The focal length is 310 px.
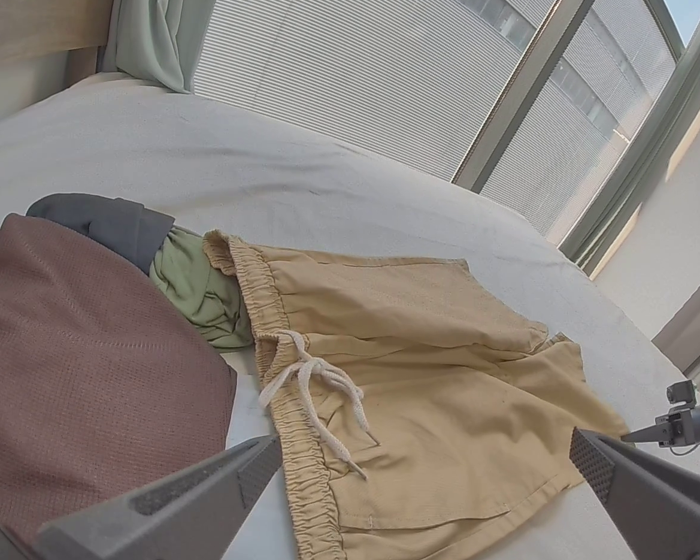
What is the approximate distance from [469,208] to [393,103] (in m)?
0.57

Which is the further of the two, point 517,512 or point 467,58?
point 467,58

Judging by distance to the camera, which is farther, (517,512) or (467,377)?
(467,377)

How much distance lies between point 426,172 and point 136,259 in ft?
4.64

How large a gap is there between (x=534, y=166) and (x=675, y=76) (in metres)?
1.25

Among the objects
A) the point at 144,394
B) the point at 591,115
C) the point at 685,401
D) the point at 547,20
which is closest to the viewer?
the point at 144,394

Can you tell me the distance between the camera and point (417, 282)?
0.47m

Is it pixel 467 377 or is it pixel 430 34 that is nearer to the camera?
pixel 467 377

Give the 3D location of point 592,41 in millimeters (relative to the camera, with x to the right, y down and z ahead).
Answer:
(1143, -1237, 1005)

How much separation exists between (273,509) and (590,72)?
78.79 inches

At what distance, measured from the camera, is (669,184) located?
1.24 meters

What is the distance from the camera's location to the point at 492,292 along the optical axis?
558 millimetres

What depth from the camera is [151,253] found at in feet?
0.87

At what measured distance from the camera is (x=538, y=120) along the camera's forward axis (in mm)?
1259

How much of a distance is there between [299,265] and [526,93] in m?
1.48

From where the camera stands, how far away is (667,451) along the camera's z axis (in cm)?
31.5

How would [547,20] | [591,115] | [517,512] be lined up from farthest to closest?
[591,115] > [547,20] > [517,512]

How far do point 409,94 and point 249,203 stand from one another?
1.07 m

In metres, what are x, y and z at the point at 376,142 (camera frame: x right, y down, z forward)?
(0.099, -0.605, 1.301)

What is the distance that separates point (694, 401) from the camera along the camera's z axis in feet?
0.79

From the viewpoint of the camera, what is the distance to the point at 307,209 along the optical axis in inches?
21.03

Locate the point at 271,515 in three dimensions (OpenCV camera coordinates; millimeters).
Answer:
(-56, 146, 168)

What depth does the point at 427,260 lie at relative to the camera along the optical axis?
543 mm
